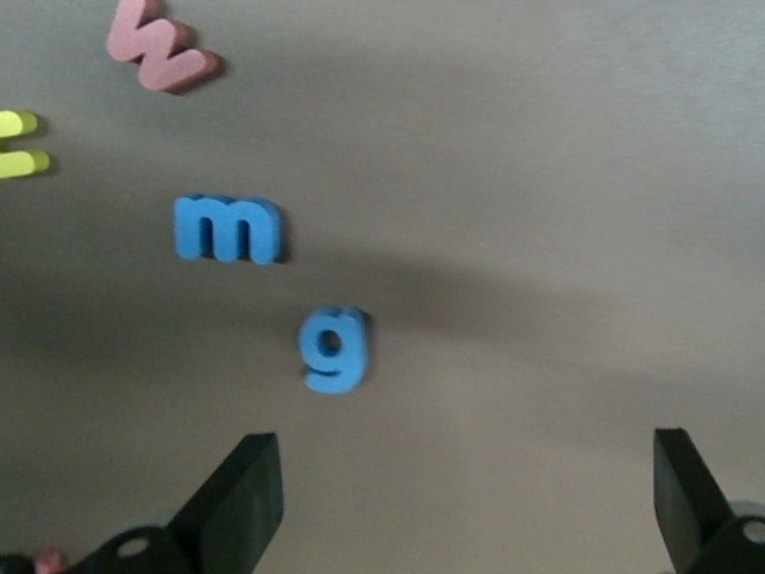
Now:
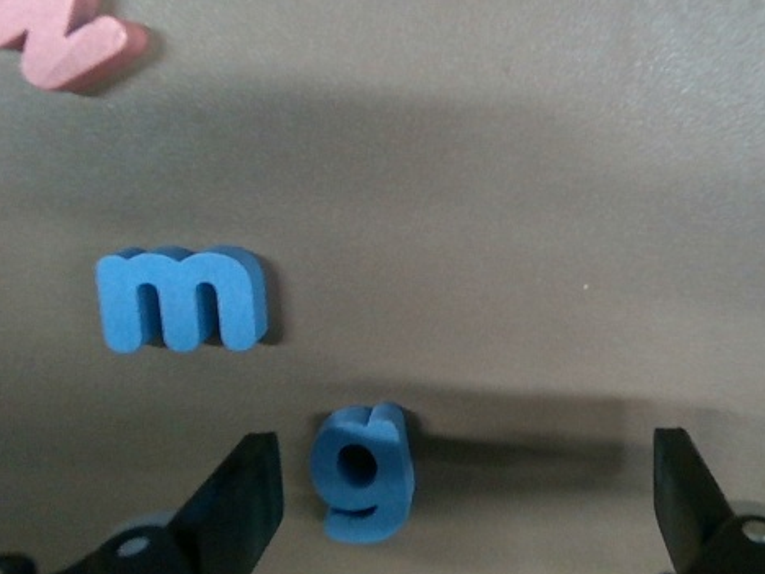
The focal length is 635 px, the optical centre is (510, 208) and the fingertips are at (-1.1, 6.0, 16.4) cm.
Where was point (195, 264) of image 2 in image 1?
[237, 207]
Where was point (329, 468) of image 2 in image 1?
[310, 343]
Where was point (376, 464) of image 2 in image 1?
[342, 344]
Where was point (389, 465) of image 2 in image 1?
[351, 346]
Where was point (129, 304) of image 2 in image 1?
[193, 230]
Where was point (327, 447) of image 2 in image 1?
[311, 330]
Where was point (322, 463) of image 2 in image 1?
[306, 340]
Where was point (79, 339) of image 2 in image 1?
[158, 249]
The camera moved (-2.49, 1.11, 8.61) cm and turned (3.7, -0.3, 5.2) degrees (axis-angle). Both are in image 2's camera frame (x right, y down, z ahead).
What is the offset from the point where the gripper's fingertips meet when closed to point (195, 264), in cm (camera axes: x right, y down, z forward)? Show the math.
In image 1: (237, 207)
Lens distortion: small
With the camera's turn undone = (237, 207) rotated by (-3.7, 0.3, -5.2) degrees = (243, 273)
Disparity in x = 243 - 195 = 48 px
Pixels from centre = 243 - 510 = -267 px
Depth = (focal length × move right - pixels from centre × move ahead) / disparity = (635 × (-2.49) - (-267) × 8.61) / 48 = (-1581.15 - (-2298.87)) / 48 = 717.72 / 48 = 15.0 cm
Right of the camera = (x - centre x) × depth / focal length = (195 - 510) × 15.0 / 635 = -7.4 cm
Down from the camera = (y - centre y) × depth / focal length = (264 - 208) × 15.0 / 635 = 1.3 cm
From the fingertips = (right, down, depth) - fingertips = (-7.4, 1.3, 15.0) - (-1.1, 6.0, 16.4) = (-6.3, -4.7, -1.4) cm
Is that point where the fingertips would close? no
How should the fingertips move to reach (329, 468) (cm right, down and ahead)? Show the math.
In image 1: (310, 343)
Lens distortion: small
With the camera's turn undone = (310, 343) rotated by (-3.7, 0.3, -5.2) degrees = (325, 404)
Disparity in y = 404 - 468 = -64 px
Pixels from centre = 404 - 208 = 196 px
Depth = (focal length × move down - pixels from centre × move ahead) / disparity = (635 × 1.11 - 196 × 8.61) / (-64) = (704.85 - 1687.56) / (-64) = -982.71 / (-64) = 15.4 cm
Right of the camera = (x - centre x) × depth / focal length = (329 - 510) × 15.4 / 635 = -4.4 cm
Down from the camera = (y - centre y) × depth / focal length = (468 - 208) × 15.4 / 635 = 6.3 cm
From the fingertips = (right, down, depth) - fingertips = (-4.4, 6.3, 15.4) - (-1.1, 6.0, 16.4) = (-3.3, 0.3, -1.0) cm
Is that point where the fingertips would close? maybe
